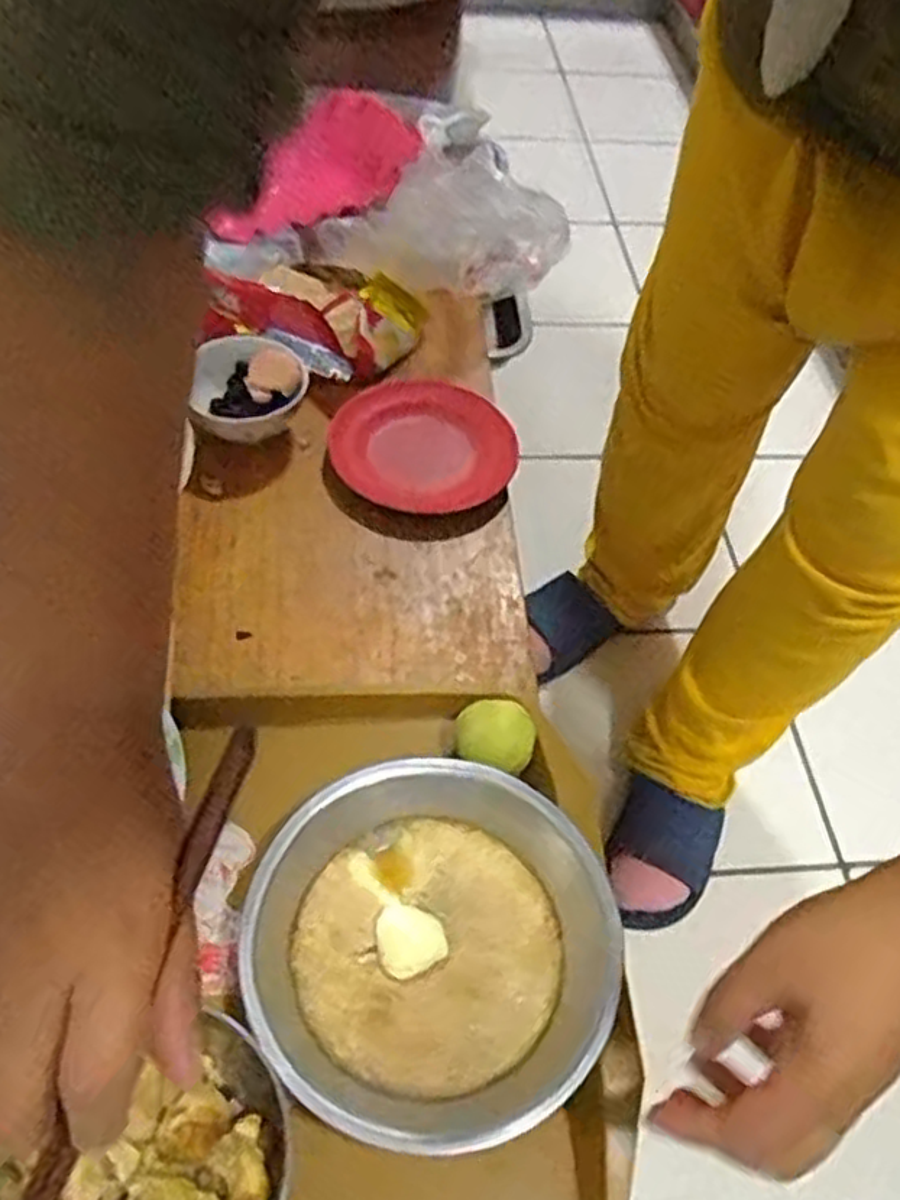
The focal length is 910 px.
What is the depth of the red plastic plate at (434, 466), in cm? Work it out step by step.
Opposite edges: (326, 456), (519, 456)
True size ≈ 15.1 cm
Size in the image = 519 − 326 = 193 px
Distance = focal length × true size / size in the image = 910 × 15.1 / 193 = 71.2 cm
